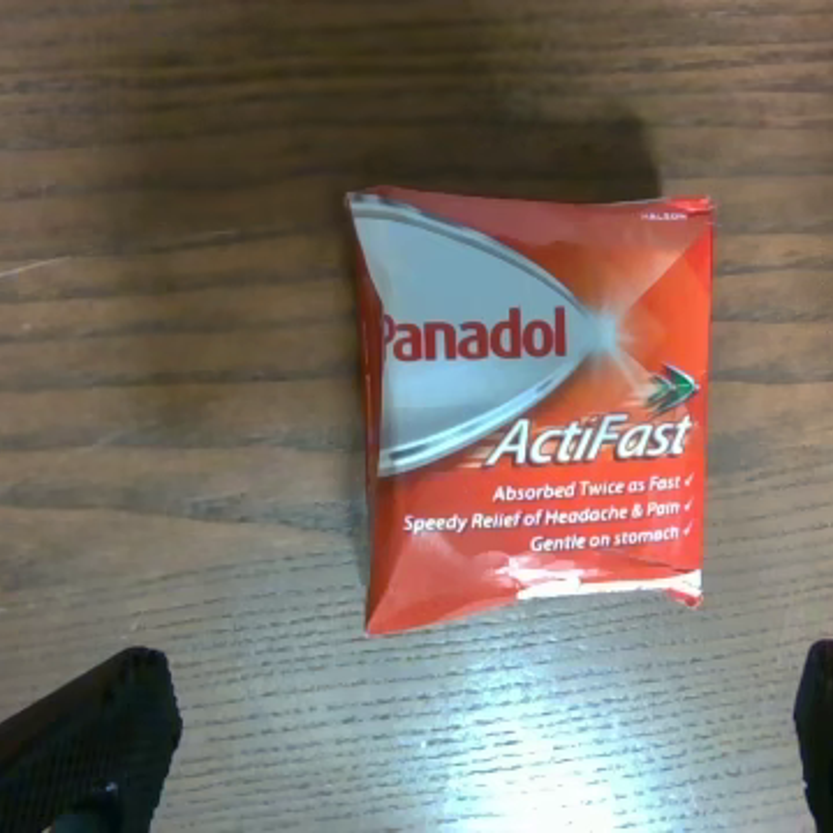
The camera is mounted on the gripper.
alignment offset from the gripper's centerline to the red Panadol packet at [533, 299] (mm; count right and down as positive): [13, -31]
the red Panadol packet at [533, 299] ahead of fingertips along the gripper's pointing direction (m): 0.061
